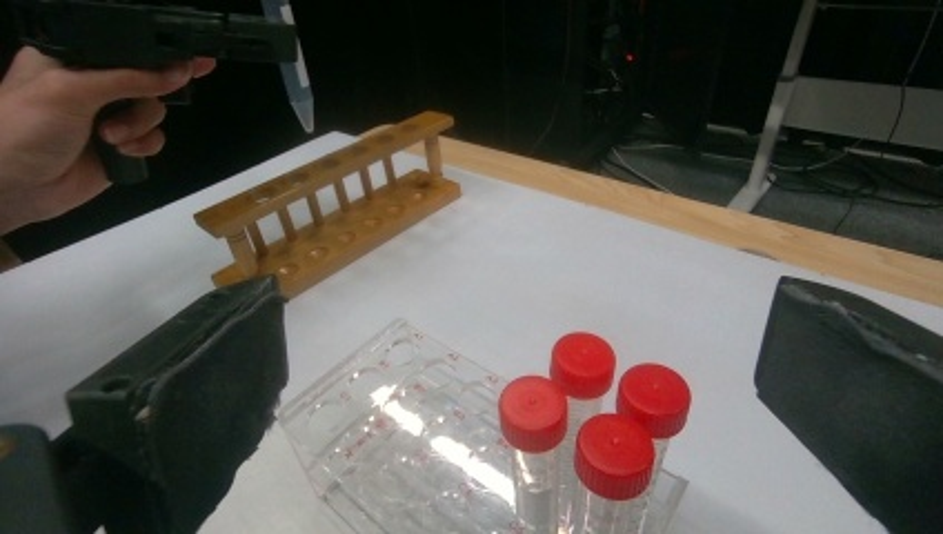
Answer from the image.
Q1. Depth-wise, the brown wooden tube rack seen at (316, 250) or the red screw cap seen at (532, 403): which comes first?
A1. the red screw cap

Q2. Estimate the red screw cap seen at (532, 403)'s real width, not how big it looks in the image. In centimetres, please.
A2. 1.9 centimetres

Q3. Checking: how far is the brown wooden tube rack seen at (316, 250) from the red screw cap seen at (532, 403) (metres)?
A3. 0.324 metres

